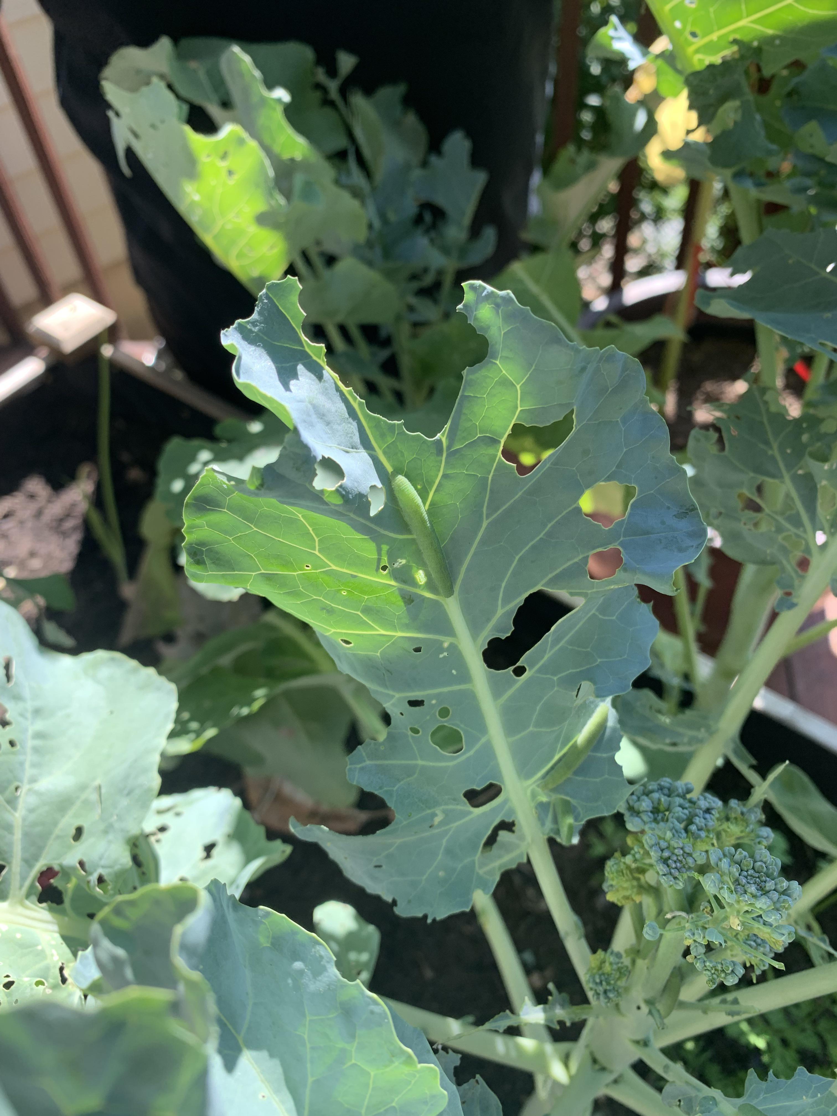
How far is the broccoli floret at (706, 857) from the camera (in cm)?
18.3
